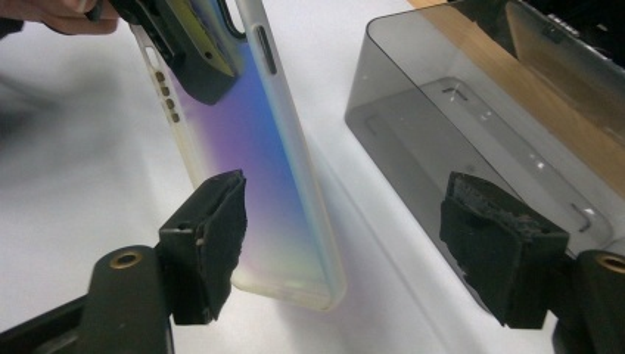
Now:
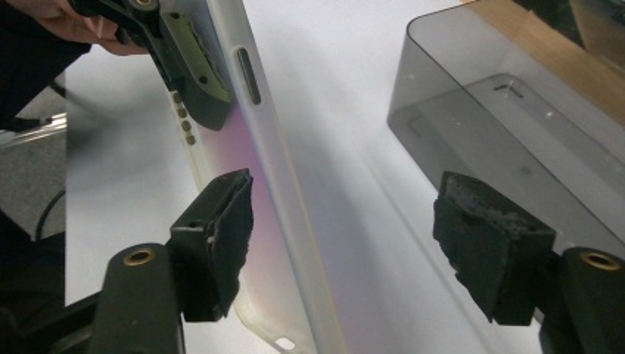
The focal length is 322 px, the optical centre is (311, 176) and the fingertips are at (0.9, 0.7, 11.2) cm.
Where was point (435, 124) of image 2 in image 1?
[391, 123]
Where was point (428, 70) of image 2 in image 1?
[386, 69]
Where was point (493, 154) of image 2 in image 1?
[444, 151]
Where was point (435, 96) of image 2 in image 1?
[390, 96]
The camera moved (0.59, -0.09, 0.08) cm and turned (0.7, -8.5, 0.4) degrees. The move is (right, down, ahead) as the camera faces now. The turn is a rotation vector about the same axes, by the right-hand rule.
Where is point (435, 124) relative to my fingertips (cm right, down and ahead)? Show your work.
Same point in image 1: (391, 123)
Lens distortion: small
Without the rotation = (391, 123) rotated by (-0.7, 8.5, -0.4) degrees = (443, 124)
Parallax in x = 443 - 435 = 8 px, too small to triangulate
Depth by eye ~ 24.2 cm
Right of the camera = (x - centre x) * depth / focal length = (435 - 311) * 24.2 / 322 = 9.3 cm
Down from the camera = (y - centre y) * depth / focal length = (124 - 176) * 24.2 / 322 = -3.9 cm
From the fingertips = (right, down, depth) - fingertips = (9.3, -3.9, 24.2) - (0.9, 0.7, 11.2) = (8.4, -4.6, 13.0) cm
Would the fingertips close on that exact spot? no
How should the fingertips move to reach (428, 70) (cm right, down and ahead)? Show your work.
Same point in image 1: (386, 69)
Lens distortion: small
Without the rotation = (386, 69) rotated by (-0.7, 8.5, -0.4) degrees = (437, 68)
Parallax in x = 437 - 428 = 9 px, too small to triangulate
Depth by eye ~ 22.7 cm
Right of the camera = (x - centre x) * depth / focal length = (428 - 311) * 22.7 / 322 = 8.2 cm
Down from the camera = (y - centre y) * depth / focal length = (70 - 176) * 22.7 / 322 = -7.5 cm
From the fingertips = (right, down, depth) - fingertips = (8.2, -7.5, 22.7) - (0.9, 0.7, 11.2) = (7.3, -8.2, 11.5) cm
Would the fingertips close on that exact spot? no
